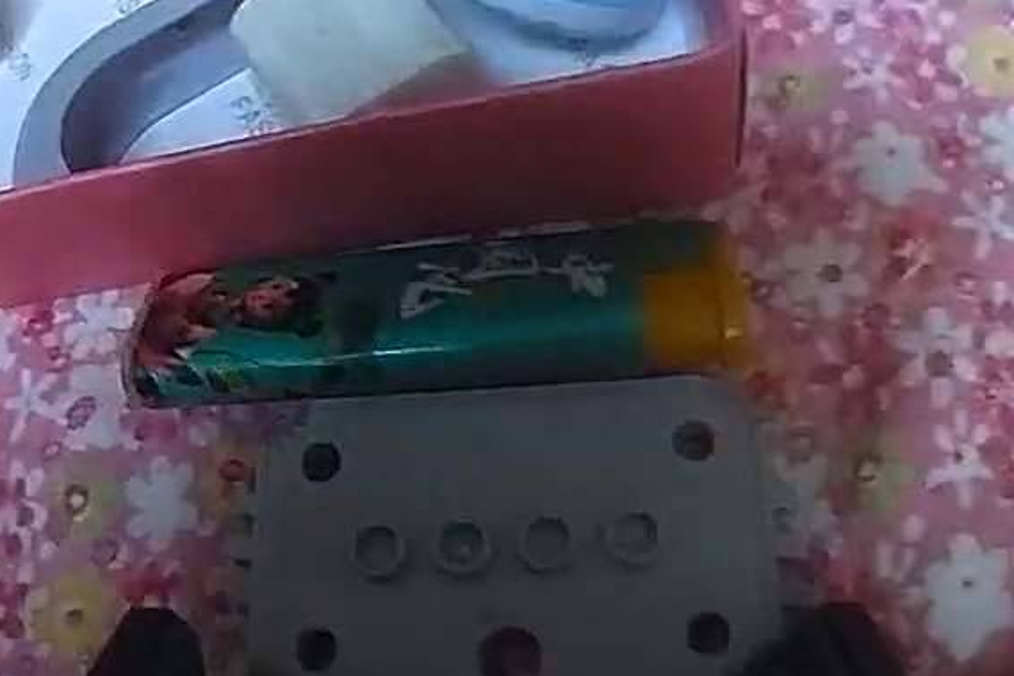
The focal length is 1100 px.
Prompt: In the photo, is the green lighter further right or further left than the pink box located at (x=73, y=248)?
(1) right (2) left
Response: (1)

Prompt: I'm curious, is the green lighter wider than 0.03 metres?
(1) Yes (2) No
Response: (2)

